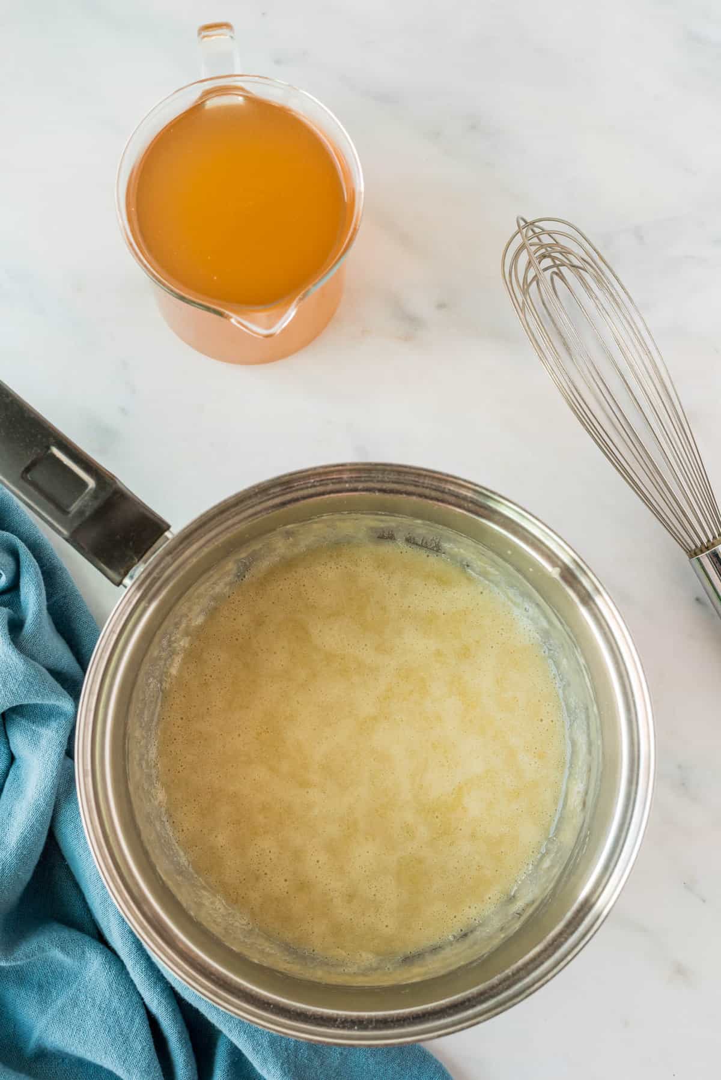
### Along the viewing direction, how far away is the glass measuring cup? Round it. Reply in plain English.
About 53 cm from the camera.

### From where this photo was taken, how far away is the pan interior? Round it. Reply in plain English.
It's roughly 55 cm from the lens.

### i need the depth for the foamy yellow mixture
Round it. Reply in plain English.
Looks like 55 cm.

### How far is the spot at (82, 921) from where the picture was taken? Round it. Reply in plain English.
Close to 58 cm.

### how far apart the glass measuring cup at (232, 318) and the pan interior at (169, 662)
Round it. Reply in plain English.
I get 13 cm.

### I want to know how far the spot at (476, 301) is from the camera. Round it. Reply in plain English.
The depth is 60 cm.

